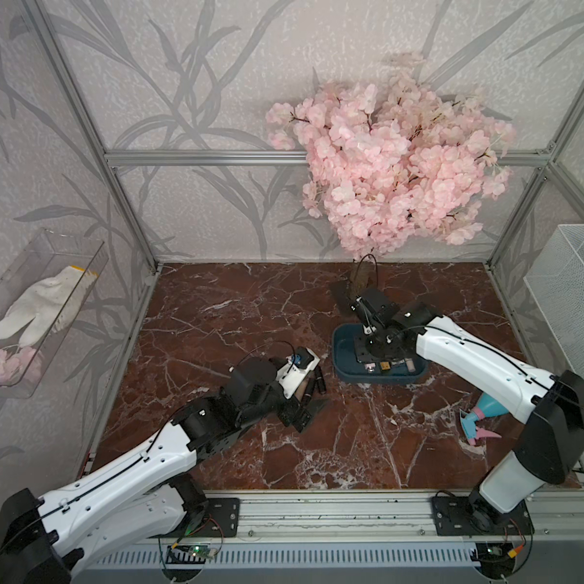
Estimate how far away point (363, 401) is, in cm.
92.1
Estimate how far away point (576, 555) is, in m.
0.71
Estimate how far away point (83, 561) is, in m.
0.47
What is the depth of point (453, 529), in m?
0.73
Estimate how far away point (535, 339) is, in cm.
107.0
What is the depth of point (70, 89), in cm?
81.2
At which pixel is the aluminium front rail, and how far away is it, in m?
(576, 516), 0.768 m
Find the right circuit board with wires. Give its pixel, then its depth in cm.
(494, 559), 71.7 cm
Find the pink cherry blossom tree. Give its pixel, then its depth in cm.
(393, 158), 61.0 cm
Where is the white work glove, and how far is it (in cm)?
(46, 305), 68.9 cm
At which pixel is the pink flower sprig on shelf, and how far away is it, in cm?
(26, 365), 56.9 cm
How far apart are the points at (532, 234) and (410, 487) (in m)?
0.81
